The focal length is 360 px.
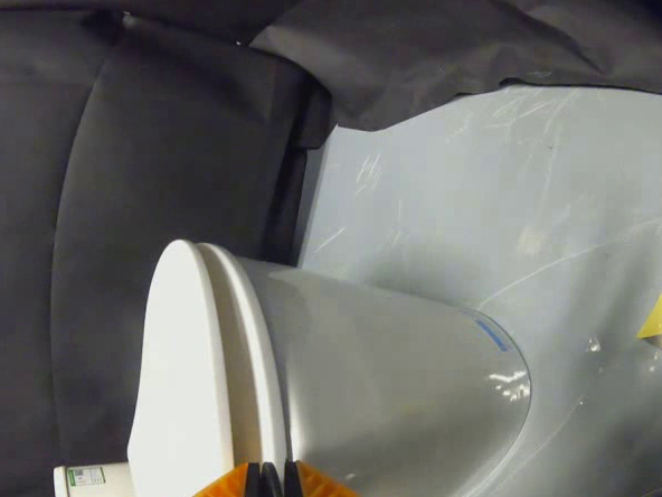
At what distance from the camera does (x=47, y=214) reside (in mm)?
578

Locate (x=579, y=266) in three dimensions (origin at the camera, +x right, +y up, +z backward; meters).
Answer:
(0.325, -0.007, -0.383)

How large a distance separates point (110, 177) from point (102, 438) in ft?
2.77

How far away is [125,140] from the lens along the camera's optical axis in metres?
0.66

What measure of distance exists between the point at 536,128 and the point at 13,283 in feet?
3.40

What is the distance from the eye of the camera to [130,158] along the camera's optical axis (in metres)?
0.68

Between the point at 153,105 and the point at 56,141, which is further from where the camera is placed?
the point at 153,105

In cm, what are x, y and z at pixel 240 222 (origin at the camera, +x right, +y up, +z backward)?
(-23.1, 8.3, -92.2)

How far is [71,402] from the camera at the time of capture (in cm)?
67.7

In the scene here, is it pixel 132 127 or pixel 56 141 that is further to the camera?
pixel 132 127

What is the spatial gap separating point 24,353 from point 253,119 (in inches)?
34.53

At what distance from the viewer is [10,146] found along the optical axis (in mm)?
480

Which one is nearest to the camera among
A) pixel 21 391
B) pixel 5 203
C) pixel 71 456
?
pixel 5 203

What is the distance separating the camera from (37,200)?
555 millimetres

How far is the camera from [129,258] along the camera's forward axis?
73.5 cm

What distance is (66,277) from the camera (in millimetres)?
635

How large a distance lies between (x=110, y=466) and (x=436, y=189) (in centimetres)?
82.0
